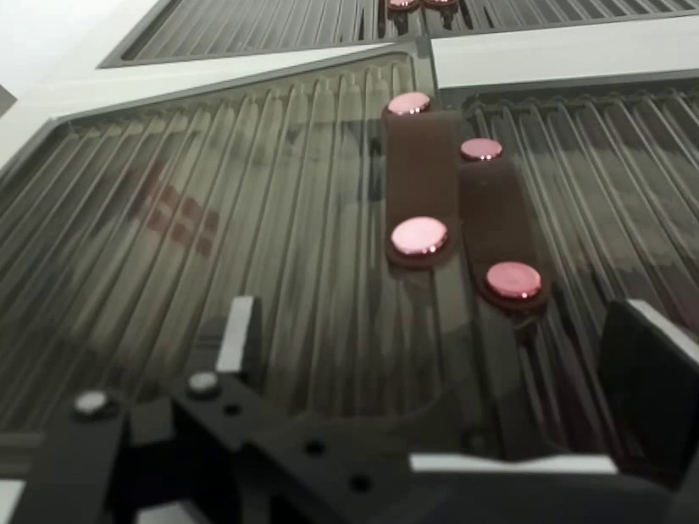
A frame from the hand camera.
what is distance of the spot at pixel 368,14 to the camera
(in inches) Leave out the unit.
16.1
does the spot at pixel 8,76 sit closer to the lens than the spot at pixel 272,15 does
no
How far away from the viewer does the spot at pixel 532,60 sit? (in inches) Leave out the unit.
12.2
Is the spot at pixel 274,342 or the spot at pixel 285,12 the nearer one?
spot at pixel 274,342
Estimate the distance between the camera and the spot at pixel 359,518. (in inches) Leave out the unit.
3.1
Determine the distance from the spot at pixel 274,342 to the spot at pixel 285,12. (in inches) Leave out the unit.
12.6
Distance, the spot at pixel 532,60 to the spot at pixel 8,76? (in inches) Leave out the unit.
22.4
